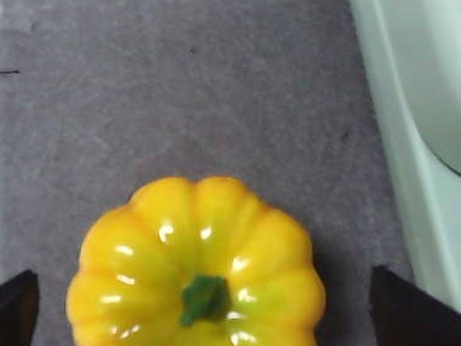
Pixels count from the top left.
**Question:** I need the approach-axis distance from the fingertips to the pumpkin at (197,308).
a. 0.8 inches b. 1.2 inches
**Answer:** a

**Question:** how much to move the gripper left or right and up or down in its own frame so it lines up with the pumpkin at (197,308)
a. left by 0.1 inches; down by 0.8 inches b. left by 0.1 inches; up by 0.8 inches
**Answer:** a

